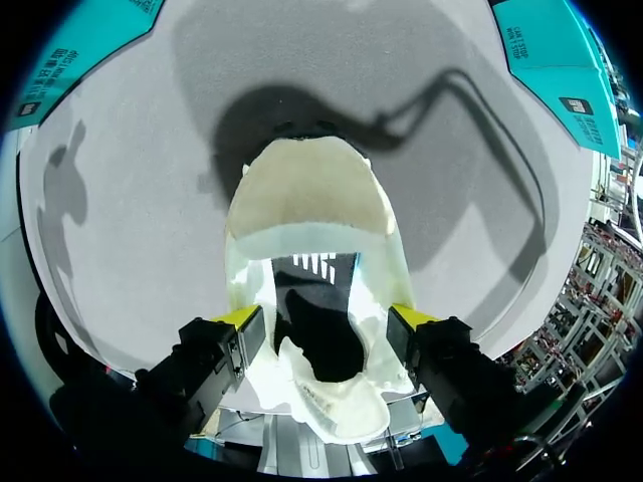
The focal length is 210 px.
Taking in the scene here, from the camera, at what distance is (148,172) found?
0.136m

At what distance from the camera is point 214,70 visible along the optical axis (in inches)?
4.54

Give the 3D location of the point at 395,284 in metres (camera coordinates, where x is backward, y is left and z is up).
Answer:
(-0.110, -0.038, -0.029)

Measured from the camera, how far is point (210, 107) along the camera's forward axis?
0.127 metres

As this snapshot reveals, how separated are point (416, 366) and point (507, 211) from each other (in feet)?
0.791

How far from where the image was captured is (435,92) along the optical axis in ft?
0.459

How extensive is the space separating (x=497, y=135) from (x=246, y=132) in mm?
248

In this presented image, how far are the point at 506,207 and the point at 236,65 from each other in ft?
1.038

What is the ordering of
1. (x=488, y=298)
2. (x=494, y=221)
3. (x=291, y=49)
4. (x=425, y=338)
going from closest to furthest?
1. (x=425, y=338)
2. (x=291, y=49)
3. (x=494, y=221)
4. (x=488, y=298)

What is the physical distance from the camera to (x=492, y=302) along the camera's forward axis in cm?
25.5

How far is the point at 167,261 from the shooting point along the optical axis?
168mm

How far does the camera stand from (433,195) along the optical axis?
6.89 inches

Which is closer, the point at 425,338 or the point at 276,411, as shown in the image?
the point at 425,338

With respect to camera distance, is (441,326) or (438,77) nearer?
(441,326)

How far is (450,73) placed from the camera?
132 mm

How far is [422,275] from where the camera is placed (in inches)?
8.13

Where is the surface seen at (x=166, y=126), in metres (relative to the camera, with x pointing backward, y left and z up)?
(-0.125, 0.134, 0.088)

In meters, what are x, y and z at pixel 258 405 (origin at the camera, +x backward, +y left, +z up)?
(-0.290, 0.128, -0.331)

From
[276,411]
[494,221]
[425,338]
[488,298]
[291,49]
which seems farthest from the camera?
[276,411]

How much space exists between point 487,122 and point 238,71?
0.779 ft

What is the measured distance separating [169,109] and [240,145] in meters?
0.079

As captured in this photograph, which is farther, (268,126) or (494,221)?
(494,221)

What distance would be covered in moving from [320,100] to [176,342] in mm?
331
